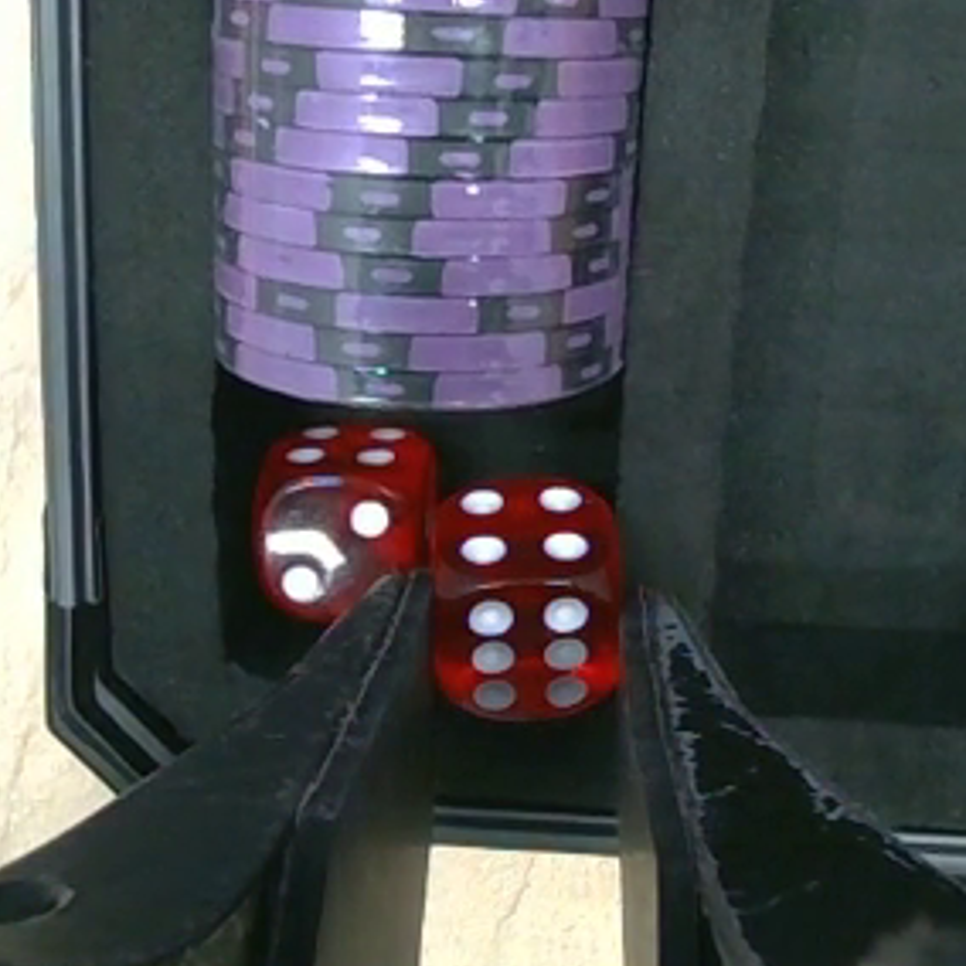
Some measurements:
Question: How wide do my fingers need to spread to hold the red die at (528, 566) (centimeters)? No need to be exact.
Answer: 2 centimetres

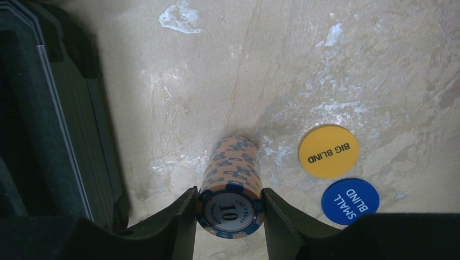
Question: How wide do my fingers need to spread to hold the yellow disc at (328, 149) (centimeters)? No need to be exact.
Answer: 5 centimetres

